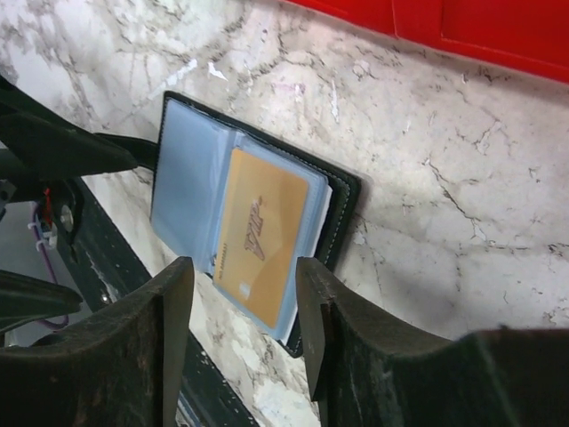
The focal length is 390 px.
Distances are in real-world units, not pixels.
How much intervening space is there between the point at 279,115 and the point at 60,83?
0.308 meters

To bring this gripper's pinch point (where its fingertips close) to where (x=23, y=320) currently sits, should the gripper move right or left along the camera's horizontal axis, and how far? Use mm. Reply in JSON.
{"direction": "left", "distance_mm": 107}

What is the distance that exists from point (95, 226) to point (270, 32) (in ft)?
0.915

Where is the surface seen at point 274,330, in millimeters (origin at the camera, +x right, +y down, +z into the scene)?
(-6, 64, 209)

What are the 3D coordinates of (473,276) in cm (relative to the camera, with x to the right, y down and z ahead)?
(7.0, 2.3, 14.7)

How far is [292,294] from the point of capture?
195 mm

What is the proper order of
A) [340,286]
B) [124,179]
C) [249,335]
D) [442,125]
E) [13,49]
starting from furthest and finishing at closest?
1. [13,49]
2. [124,179]
3. [249,335]
4. [442,125]
5. [340,286]

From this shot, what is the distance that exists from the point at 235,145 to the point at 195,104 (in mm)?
51

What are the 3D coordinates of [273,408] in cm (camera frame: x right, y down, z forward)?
(-0.7, 12.0, 23.5)

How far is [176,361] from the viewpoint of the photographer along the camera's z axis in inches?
4.34

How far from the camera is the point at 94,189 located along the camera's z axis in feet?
1.198

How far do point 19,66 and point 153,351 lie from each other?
21.18 inches

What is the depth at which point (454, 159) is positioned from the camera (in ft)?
0.476

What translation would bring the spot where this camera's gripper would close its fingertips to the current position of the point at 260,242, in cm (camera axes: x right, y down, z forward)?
(0.3, -0.4, 5.3)

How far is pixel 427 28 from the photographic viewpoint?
0.108 metres

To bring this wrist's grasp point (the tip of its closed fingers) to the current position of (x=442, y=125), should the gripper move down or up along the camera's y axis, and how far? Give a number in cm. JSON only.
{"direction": "up", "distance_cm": 5.2}

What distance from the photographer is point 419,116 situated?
151mm

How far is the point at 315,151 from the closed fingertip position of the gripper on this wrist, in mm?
69

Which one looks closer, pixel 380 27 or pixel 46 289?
pixel 380 27

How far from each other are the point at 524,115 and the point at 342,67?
7.4 cm

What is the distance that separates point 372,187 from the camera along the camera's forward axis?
0.169m

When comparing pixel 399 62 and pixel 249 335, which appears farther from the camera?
pixel 249 335

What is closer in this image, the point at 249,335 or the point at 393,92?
the point at 393,92

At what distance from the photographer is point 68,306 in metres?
0.168

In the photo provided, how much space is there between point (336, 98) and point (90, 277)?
34.0cm

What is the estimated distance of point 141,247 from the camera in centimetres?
31.7

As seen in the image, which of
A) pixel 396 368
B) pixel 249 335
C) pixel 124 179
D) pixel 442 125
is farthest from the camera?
pixel 124 179
